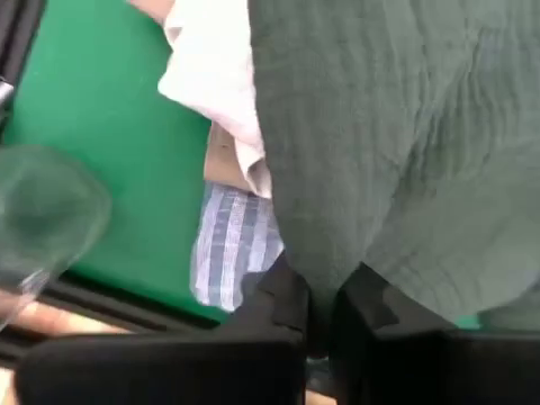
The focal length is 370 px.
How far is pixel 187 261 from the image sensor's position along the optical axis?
266mm

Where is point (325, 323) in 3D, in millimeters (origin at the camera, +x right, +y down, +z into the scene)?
(13, 28, 85)

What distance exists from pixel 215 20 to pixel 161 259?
6.49 inches

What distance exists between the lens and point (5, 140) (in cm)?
23.6

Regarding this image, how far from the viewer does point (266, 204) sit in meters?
0.224

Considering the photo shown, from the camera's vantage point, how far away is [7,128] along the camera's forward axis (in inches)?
9.26

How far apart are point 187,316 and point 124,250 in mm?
67

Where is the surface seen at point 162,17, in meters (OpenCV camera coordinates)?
(-0.062, -0.107, 0.209)

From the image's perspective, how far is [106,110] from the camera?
0.790 ft

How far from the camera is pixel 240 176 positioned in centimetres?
20.9

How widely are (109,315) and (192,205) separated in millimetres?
97

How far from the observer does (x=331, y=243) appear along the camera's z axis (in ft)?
0.284

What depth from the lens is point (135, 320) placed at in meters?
0.259

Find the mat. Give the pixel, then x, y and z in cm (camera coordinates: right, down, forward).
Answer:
(107, 134), at (-10.9, -4.6, 24.4)

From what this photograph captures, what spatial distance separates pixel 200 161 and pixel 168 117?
3.6 centimetres
